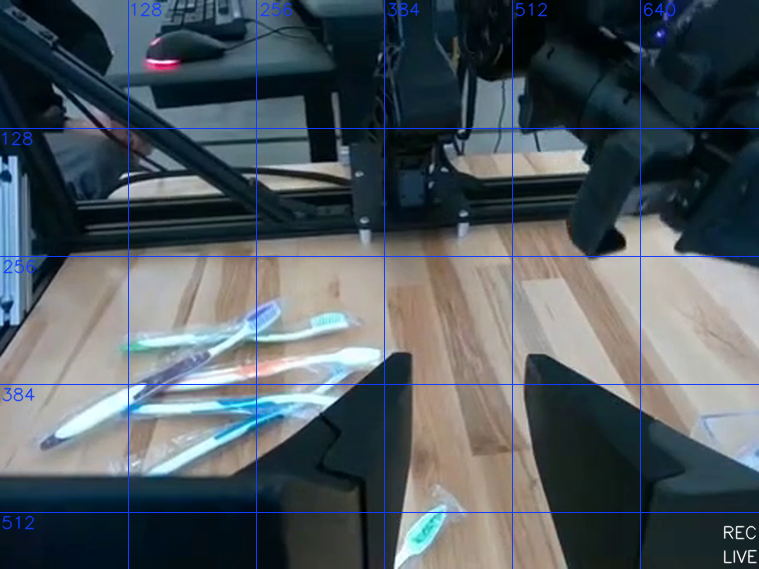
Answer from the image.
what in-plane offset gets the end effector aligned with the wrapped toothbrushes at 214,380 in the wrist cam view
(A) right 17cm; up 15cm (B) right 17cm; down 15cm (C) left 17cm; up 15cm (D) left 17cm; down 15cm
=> D
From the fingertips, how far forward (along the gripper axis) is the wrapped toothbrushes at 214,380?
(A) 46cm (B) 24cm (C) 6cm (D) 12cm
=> B
